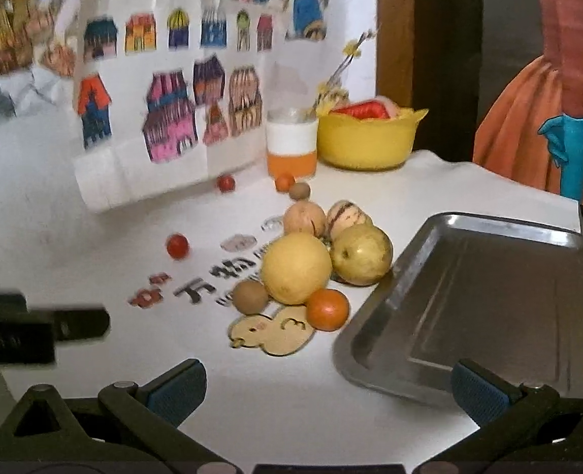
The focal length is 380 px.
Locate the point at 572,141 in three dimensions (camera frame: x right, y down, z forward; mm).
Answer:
(658, -248, 707)

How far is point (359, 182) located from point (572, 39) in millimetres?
651

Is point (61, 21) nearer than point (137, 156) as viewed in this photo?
Yes

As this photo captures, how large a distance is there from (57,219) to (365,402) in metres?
0.363

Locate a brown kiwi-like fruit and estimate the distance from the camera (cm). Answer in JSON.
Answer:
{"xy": [250, 297], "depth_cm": 29.2}

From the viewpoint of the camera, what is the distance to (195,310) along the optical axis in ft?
1.003

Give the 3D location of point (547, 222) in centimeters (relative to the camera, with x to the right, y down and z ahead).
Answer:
(35.8, -2.8, 44.8)

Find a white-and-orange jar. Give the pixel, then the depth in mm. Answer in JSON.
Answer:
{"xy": [290, 142], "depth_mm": 570}

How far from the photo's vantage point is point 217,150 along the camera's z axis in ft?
1.712

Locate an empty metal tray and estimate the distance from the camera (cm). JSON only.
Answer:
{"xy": [492, 297], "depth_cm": 29.5}

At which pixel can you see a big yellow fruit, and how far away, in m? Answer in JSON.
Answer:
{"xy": [297, 266], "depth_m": 0.285}

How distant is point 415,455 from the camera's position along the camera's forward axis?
17.2cm

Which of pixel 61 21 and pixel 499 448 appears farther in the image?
pixel 61 21

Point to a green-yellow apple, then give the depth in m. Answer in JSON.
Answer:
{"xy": [361, 254], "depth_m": 0.299}

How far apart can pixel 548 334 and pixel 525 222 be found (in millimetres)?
198

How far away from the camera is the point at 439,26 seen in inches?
29.80

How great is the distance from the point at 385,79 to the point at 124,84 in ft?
1.745

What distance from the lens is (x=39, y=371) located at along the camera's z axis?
0.775ft

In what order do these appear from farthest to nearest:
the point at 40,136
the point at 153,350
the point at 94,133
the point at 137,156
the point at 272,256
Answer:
the point at 137,156, the point at 94,133, the point at 40,136, the point at 272,256, the point at 153,350

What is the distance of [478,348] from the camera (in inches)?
9.47

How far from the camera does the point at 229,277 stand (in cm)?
35.2

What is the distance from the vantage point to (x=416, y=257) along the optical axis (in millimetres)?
357

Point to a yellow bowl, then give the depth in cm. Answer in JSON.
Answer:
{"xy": [365, 139], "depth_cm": 58.5}
